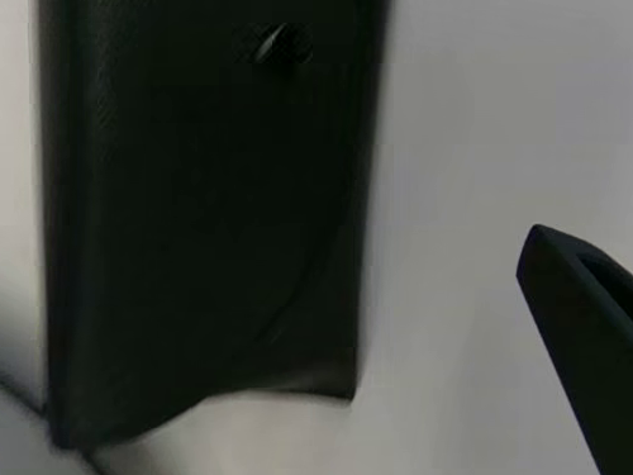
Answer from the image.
From where the picture was taken, the spot at (x=269, y=324) is about 0.18 meters away.
The depth of the spot at (x=565, y=336) is 0.12 meters.
Straight-line distance, the spot at (x=381, y=183) to the spot at (x=193, y=412): 0.08 meters.
From the camera, the spot at (x=381, y=183) is more distant than the spot at (x=127, y=240) by 0.03 meters.
Looking through the camera, the spot at (x=358, y=143) is about 0.18 meters away.
The spot at (x=269, y=324) lies at a distance from the spot at (x=328, y=94) of about 0.05 meters.
In this photo, of the spot at (x=193, y=412) and the spot at (x=328, y=94), the one closer to the camera is the spot at (x=328, y=94).
The segment joining the spot at (x=127, y=240) and the spot at (x=565, y=336) has a length of 0.08 meters.
